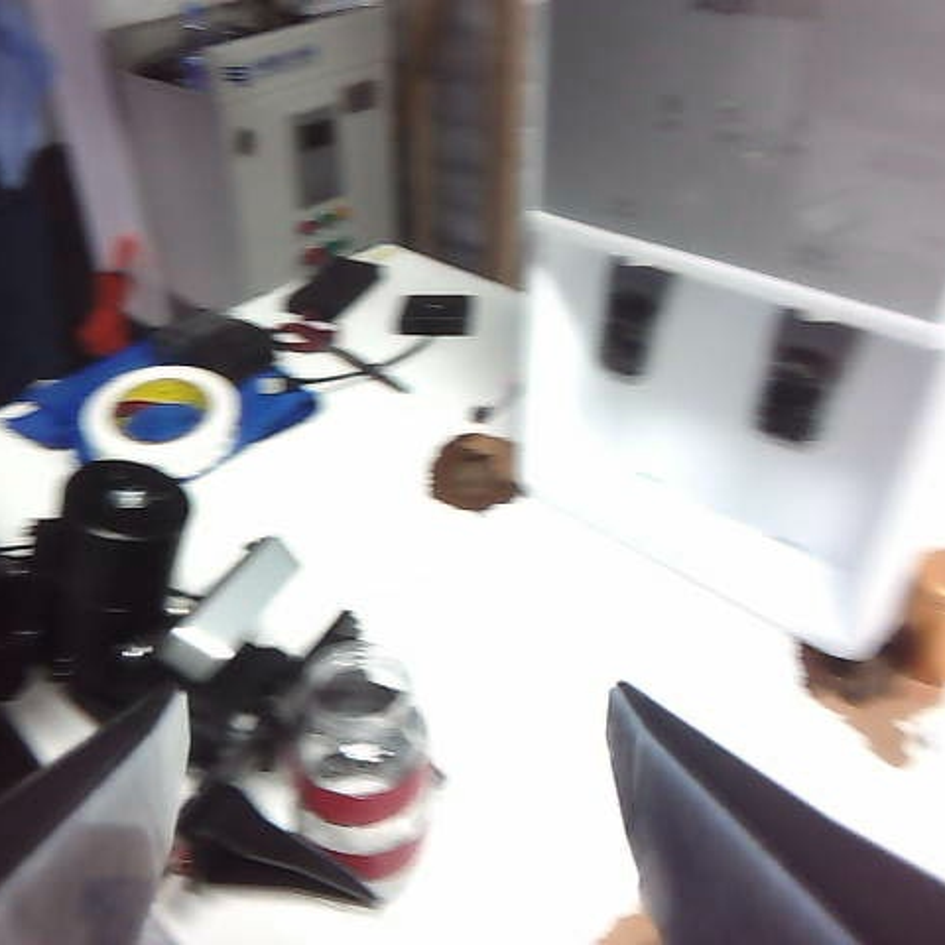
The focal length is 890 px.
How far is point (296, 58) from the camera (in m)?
1.875
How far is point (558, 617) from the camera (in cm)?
56.5
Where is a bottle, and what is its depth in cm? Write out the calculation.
Pixel: (361, 749)
Edge pixels: (363, 642), (363, 879)
Size in pixels = 879 - 642 = 237 px
Physical size ≈ 10.4 cm
Distance from the camera = focal length · physical size / size in pixels = 890 · 10.4 / 237 = 39.1 cm
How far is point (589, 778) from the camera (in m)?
0.476
